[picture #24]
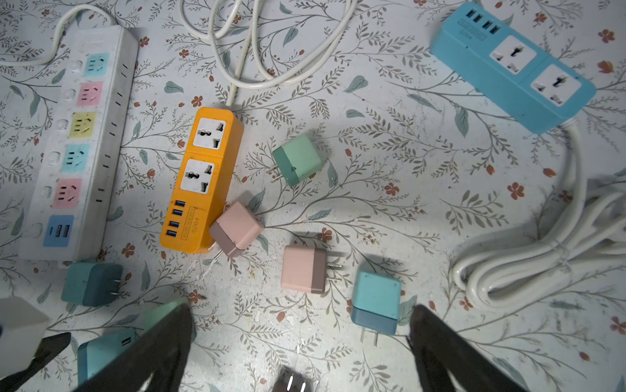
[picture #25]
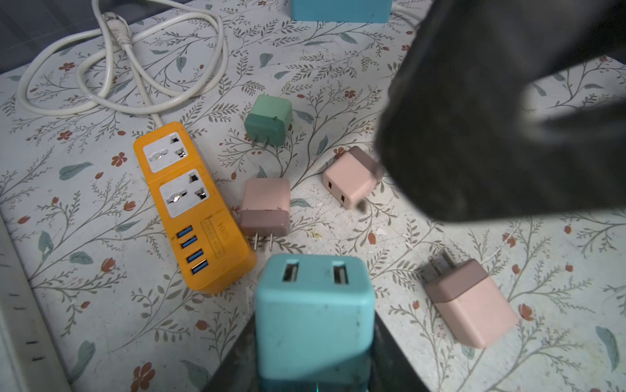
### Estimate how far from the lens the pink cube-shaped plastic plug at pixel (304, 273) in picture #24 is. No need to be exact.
Roughly 9 inches.

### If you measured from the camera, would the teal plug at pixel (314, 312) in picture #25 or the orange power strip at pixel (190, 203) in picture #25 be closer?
That would be the teal plug.

